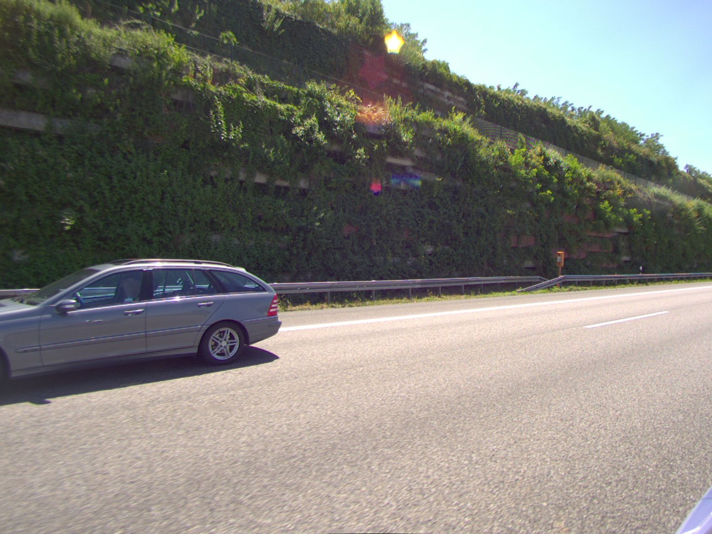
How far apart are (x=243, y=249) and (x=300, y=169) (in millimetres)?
4263

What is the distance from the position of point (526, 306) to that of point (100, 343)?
12.5 meters

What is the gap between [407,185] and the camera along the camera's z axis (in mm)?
21855

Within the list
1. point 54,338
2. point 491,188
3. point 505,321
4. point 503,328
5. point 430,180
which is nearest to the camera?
point 54,338

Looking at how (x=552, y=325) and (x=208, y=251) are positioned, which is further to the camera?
(x=208, y=251)

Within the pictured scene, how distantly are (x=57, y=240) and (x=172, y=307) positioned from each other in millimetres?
9084

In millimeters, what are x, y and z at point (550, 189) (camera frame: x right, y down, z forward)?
(12646, -4845, 28117)

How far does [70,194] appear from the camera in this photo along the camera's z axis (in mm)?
12795

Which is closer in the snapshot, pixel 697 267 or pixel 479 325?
pixel 479 325

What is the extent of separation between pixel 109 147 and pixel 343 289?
27.2ft

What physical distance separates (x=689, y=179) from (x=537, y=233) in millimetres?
60690

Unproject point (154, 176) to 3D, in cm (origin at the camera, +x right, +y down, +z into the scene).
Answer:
(-631, -274, 1417)

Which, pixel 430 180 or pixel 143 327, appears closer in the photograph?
pixel 143 327

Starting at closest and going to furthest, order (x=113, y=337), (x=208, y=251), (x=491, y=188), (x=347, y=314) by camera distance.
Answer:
1. (x=113, y=337)
2. (x=347, y=314)
3. (x=208, y=251)
4. (x=491, y=188)

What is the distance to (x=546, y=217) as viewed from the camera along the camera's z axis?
2870 centimetres

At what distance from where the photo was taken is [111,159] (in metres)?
13.5

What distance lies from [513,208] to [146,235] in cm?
2061

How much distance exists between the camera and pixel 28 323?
5.01 meters

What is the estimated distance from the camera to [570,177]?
32.3 metres

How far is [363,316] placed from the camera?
1161 cm

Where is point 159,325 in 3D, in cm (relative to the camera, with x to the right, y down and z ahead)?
(-251, 71, 578)

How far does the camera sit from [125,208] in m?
13.5

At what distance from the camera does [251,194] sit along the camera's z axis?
54.4 feet
